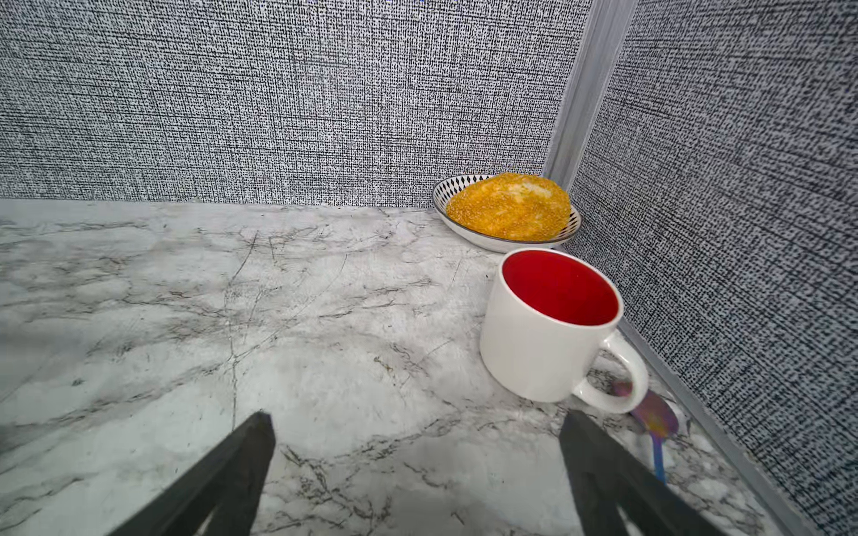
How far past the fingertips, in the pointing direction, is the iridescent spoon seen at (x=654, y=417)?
Looks like 9.1 centimeters.
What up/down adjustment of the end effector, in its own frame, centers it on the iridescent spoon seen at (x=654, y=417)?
Move 11.1 centimeters down.
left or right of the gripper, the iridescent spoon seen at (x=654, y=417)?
I'm going with right.
